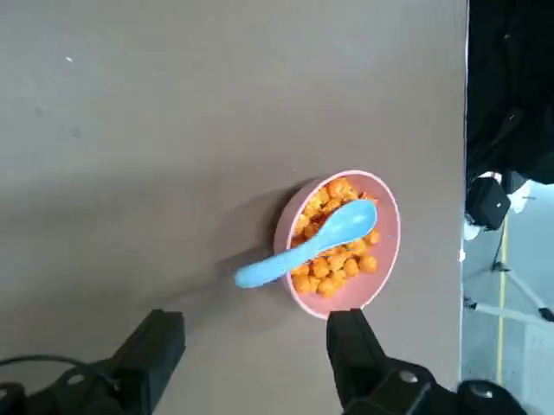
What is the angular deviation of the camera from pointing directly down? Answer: 35°
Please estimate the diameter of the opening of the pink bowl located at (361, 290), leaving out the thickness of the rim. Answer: 5.0 inches
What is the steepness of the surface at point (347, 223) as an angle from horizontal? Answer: 8°
